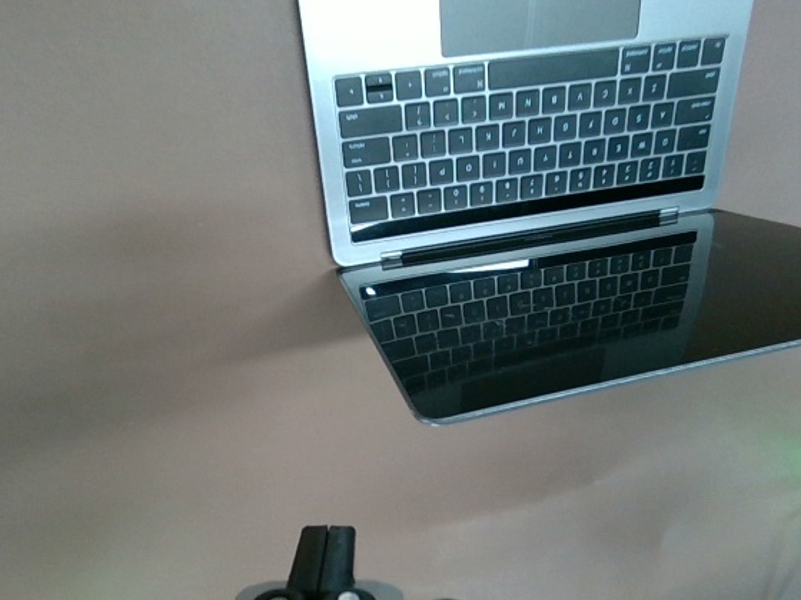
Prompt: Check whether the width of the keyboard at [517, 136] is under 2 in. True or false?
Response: false

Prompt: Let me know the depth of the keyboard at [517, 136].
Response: about 37.3 cm

